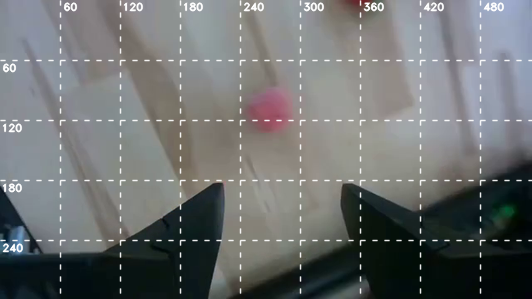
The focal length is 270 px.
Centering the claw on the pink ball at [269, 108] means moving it 7 mm left and 17 mm up.
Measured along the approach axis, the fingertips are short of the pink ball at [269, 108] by 83 mm.
